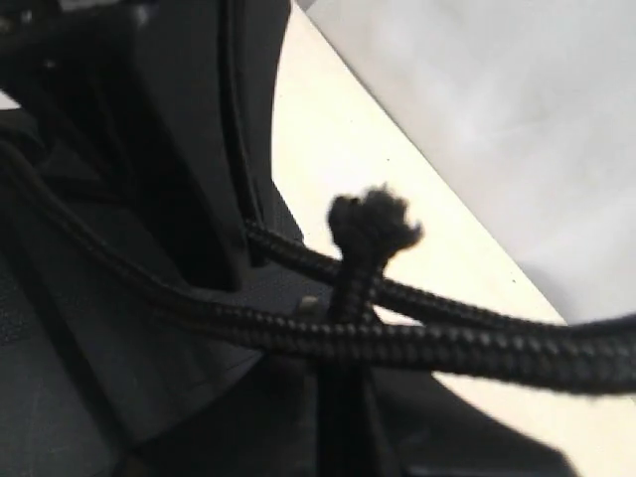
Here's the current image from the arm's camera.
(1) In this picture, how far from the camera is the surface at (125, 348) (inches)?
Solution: 6.5 inches
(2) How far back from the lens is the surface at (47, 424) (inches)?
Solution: 5.7 inches
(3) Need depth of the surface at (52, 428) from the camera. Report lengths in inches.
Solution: 5.7 inches
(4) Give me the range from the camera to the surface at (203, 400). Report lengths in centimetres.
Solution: 16.7 centimetres
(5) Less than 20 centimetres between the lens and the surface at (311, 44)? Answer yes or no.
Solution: No
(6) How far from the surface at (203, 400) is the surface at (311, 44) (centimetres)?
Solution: 35.2 centimetres
